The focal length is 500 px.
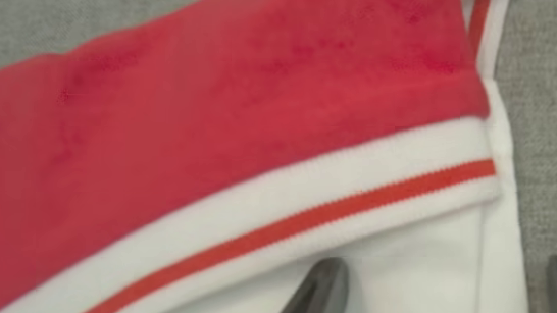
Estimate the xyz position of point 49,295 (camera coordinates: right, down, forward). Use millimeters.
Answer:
(-48, 30, 121)

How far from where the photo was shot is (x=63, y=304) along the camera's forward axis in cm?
11.9

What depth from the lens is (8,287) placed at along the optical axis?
12.6cm

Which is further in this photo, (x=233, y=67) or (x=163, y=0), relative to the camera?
(x=163, y=0)

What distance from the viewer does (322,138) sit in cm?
10.0

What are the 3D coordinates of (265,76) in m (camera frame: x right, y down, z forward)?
(-0.002, -0.016, 0.110)

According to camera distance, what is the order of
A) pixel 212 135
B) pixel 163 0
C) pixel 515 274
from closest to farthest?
1. pixel 515 274
2. pixel 212 135
3. pixel 163 0

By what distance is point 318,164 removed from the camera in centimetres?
9.9

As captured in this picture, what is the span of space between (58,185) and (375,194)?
0.08 metres

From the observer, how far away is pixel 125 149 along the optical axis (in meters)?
0.12

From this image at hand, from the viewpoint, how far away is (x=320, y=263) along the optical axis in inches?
3.95

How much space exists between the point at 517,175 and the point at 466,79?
0.077 ft

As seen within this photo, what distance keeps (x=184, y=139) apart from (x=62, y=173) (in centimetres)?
3.5

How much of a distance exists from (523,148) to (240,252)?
6.2 centimetres

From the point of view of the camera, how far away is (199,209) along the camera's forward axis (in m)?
0.11

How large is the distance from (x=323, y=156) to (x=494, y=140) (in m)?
0.04

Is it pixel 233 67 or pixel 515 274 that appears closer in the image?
pixel 515 274

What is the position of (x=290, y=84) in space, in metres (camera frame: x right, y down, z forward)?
(0.003, -0.014, 0.107)

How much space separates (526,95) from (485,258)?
0.126 feet

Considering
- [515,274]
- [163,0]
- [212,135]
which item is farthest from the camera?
[163,0]

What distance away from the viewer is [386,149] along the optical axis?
0.315 ft

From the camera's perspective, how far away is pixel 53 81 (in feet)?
0.47
